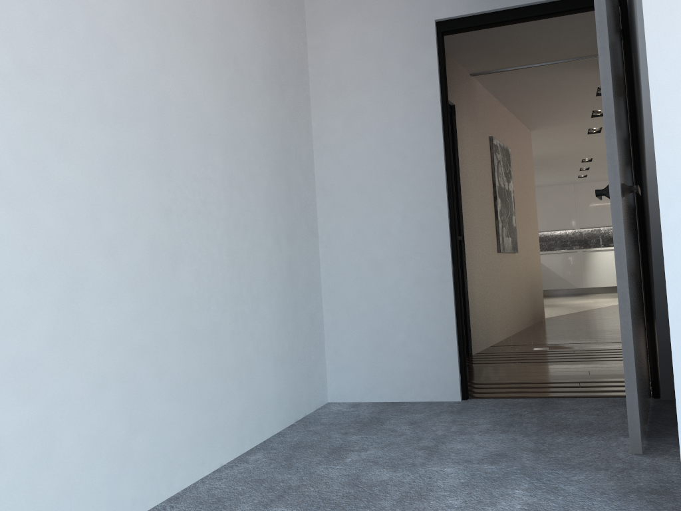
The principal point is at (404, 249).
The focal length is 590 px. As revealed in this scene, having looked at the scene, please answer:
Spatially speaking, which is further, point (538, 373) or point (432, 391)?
point (538, 373)

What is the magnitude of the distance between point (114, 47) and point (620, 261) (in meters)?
1.87

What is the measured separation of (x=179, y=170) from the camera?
216 cm

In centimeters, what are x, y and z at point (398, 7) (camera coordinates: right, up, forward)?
(-3, 136, 329)

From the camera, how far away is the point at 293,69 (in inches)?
127

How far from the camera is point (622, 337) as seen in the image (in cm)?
213

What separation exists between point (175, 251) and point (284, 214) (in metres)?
0.91

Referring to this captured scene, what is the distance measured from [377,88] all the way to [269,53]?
0.65m

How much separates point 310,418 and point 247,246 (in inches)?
38.7

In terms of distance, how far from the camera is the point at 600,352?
4509mm

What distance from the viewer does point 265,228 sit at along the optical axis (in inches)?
109

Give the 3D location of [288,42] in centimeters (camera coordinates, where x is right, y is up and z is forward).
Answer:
(-63, 113, 318)

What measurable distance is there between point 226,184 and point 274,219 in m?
0.44

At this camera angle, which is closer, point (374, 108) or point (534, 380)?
point (374, 108)

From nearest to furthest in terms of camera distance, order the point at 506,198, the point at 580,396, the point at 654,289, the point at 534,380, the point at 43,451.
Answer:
the point at 43,451 < the point at 654,289 < the point at 580,396 < the point at 534,380 < the point at 506,198

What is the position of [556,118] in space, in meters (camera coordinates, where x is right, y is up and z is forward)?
(1.87, 1.62, 7.21)

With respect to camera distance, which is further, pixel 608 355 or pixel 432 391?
pixel 608 355

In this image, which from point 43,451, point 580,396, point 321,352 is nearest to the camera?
point 43,451

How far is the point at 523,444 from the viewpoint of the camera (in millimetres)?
2317

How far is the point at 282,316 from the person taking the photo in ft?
9.43

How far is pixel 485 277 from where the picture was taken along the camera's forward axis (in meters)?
5.34

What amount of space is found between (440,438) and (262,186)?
1404 millimetres

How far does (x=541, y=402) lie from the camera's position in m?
2.99
